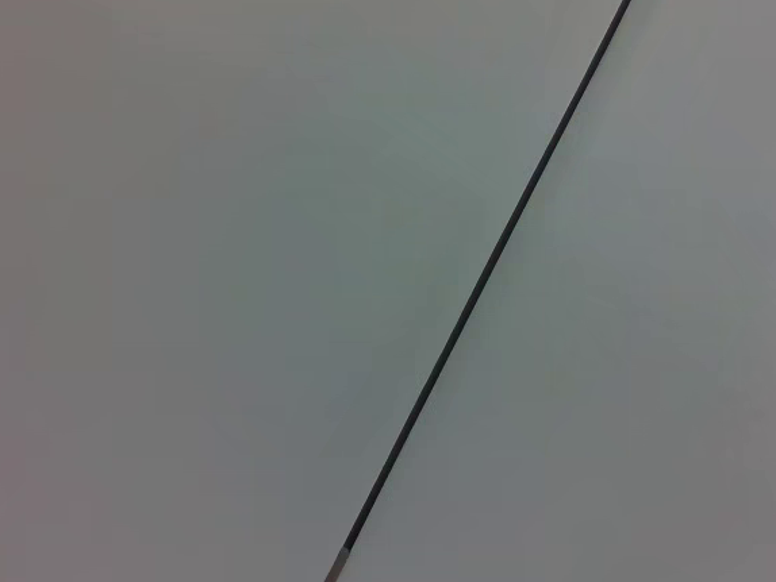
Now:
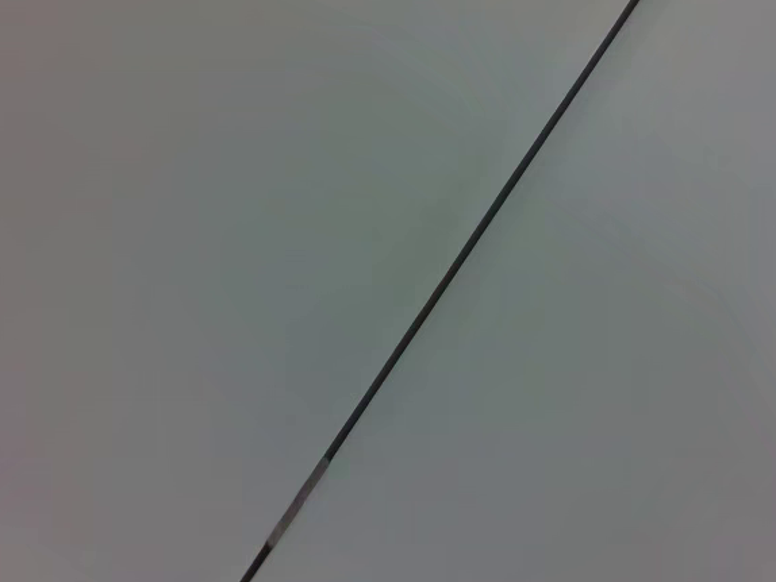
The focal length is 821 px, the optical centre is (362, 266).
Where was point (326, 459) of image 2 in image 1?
[346, 549]
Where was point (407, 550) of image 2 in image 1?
out of view
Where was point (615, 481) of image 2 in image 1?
[641, 542]
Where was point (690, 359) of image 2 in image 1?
[700, 407]
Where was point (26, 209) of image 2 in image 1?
[15, 333]
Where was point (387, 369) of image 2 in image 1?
[395, 452]
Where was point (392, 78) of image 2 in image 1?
[367, 160]
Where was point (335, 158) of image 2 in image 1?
[320, 245]
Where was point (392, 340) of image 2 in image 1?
[397, 422]
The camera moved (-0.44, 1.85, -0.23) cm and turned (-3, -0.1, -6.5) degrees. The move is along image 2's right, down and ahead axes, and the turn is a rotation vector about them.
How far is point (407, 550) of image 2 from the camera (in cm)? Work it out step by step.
Match in image 1: out of view, so can't triangulate
Estimated depth ≈ 37.1 cm
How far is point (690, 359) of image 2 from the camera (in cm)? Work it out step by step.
Match in image 1: (700, 407)
Lens distortion: small
With the camera's turn undone = (700, 407) rotated by (3, 0.1, 6.5) degrees = (683, 400)
Disparity in y = 400 - 359 = 41 px
Pixels from centre = 400 - 266 = 134 px
Depth = (focal length × move down - pixels from centre × move ahead) / disparity = (821 × 1.85 - 134 × (-0.23)) / 41 = (1518.85 - (-30.82)) / 41 = 1549.67 / 41 = 37.8 cm
